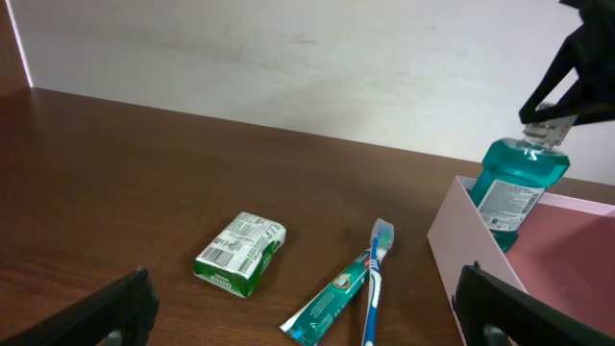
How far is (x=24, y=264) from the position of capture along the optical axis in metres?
0.27

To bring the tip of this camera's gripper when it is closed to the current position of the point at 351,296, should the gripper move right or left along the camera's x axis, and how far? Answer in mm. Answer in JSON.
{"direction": "right", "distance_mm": 40}

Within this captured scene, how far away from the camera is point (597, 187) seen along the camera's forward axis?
0.63m

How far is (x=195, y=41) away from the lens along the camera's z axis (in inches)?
21.64

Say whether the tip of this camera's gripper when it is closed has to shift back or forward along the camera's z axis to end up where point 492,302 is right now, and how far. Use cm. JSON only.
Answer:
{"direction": "back", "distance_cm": 1.8}

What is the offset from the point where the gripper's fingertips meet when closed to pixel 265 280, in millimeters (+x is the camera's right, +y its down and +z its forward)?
(-40, 69, 207)

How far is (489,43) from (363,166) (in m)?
0.30

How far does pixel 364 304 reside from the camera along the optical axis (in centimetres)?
29.5

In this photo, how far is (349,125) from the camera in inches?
24.23

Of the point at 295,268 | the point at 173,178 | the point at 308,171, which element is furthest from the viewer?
the point at 308,171

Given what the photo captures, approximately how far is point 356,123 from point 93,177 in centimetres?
44.1

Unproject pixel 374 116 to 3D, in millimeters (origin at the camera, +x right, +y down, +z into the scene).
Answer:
(128, -110, 603)

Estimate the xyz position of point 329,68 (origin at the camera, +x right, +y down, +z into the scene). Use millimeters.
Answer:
(38, -190, 562)

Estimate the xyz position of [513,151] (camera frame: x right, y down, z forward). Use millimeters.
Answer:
(199, -22, 299)

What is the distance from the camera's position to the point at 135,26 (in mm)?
542

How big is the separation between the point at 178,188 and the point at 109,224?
9.2cm

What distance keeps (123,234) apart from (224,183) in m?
0.14

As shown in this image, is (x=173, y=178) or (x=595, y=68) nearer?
(x=595, y=68)

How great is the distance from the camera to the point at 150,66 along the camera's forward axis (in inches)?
22.68

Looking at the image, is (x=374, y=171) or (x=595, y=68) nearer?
(x=595, y=68)

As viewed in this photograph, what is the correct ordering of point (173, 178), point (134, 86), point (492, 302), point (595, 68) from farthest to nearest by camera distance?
point (134, 86) → point (173, 178) → point (595, 68) → point (492, 302)

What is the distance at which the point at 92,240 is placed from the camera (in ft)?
1.01

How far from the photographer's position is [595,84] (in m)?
0.23

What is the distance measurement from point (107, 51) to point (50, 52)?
0.358ft

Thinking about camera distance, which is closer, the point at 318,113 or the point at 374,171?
the point at 374,171

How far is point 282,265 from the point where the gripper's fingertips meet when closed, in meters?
0.23

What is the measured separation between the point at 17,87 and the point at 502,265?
2.641 ft
